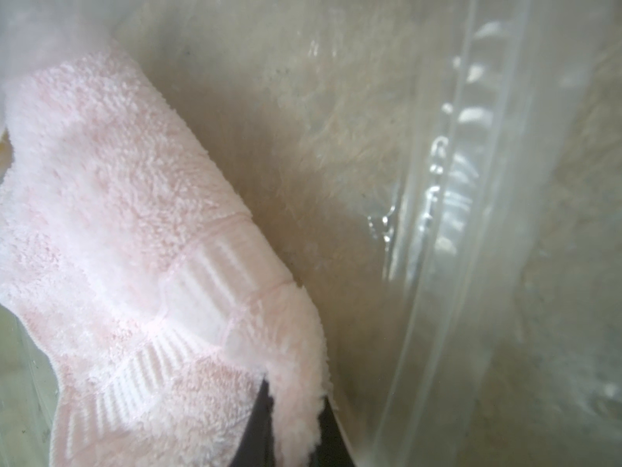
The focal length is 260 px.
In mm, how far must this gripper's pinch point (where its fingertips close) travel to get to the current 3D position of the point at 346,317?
30

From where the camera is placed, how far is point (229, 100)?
113 millimetres

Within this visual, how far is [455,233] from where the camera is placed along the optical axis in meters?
0.082

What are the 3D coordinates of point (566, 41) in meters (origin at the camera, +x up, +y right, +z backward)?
(0.044, 0.063, -0.071)

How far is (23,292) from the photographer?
12.5 centimetres

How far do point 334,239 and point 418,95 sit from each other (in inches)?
2.00

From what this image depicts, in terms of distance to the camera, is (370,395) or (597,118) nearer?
(597,118)

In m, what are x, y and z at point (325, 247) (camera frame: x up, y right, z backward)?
(-0.005, 0.005, -0.100)

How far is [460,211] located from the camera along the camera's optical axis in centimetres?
8.1

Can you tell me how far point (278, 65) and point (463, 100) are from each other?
0.068m

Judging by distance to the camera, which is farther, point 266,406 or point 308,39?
point 308,39

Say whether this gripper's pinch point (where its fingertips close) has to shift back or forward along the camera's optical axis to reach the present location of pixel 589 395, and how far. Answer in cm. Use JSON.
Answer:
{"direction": "back", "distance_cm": 2.4}

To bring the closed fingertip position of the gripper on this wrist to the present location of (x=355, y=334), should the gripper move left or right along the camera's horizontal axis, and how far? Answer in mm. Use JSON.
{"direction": "right", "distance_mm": 23}

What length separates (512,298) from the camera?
77mm

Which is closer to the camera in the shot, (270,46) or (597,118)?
(597,118)

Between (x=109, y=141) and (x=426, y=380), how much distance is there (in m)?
0.125

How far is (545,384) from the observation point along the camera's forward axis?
0.075 meters

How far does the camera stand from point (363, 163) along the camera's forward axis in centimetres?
9.3

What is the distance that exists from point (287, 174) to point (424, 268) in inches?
2.32

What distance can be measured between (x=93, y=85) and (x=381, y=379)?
0.135 m

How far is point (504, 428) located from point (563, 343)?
0.028m

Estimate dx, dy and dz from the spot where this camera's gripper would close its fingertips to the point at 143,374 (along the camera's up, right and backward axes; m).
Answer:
(-0.008, -0.066, -0.014)

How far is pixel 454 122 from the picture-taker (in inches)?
3.19

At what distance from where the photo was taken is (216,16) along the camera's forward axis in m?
0.117

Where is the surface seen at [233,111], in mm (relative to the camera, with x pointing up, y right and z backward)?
(50, -35, -113)
